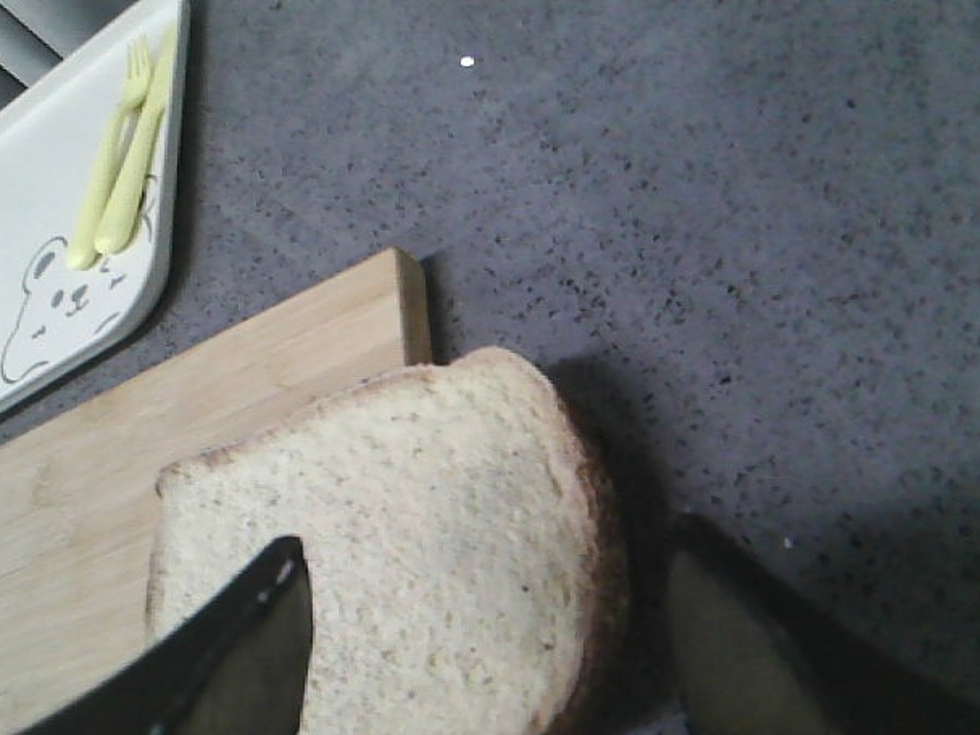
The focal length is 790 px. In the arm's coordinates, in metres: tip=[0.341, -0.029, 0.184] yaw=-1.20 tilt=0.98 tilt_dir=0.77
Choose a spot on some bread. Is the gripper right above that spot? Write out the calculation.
Bread: pixel (442, 492)
Where the gripper would land: (686, 663)
Error right in the picture ≈ -0.044 m
Error up in the picture ≈ 0.039 m
Picture right, in the arm's axes = (cos(yaw), sin(yaw)) = (cos(-1.20), sin(-1.20)) = (0.362, -0.932)
Picture up, in the arm's axes = (-sin(yaw), cos(yaw)) = (0.932, 0.362)
Move = error right × picture right + error up × picture up = -0.044 × (0.362, -0.932) + 0.039 × (0.932, 0.362) = (0.020, 0.055) m
New position = tip + move = (0.341, -0.029) + (0.020, 0.055) = (0.361, 0.026) m
Length of the move = √(0.020² + 0.055²) = 0.059 m
Lined up (within 0.02 m)? 0.059 ≥ 0.02, so no
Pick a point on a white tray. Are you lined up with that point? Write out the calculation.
White tray: pixel (41, 315)
Where the gripper would land: (686, 663)
Error right in the picture ≈ -0.305 m
Error up in the picture ≈ 0.196 m
Picture right, in the arm's axes = (cos(yaw), sin(yaw)) = (cos(-1.20), sin(-1.20)) = (0.362, -0.932)
Picture up, in the arm's axes = (-sin(yaw), cos(yaw)) = (0.932, 0.362)
Move = error right × picture right + error up × picture up = -0.305 × (0.362, -0.932) + 0.196 × (0.932, 0.362) = (0.072, 0.355) m
New position = tip + move = (0.341, -0.029) + (0.072, 0.355) = (0.413, 0.326) m
Length of the move = √(0.072² + 0.355²) = 0.362 m
Lined up (within 0.02 m)? 0.362 ≥ 0.02, so no
